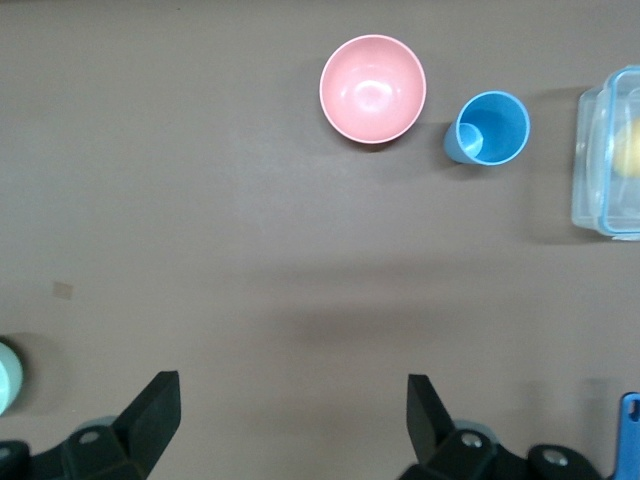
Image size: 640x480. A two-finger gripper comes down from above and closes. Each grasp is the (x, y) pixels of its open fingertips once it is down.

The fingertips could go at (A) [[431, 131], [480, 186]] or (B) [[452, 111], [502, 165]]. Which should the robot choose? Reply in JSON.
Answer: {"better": "B", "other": "slips"}

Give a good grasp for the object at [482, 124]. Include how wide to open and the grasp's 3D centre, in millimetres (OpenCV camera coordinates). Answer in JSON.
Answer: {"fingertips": [[467, 98], [498, 166]], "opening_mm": 90, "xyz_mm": [194, -131, 464]}

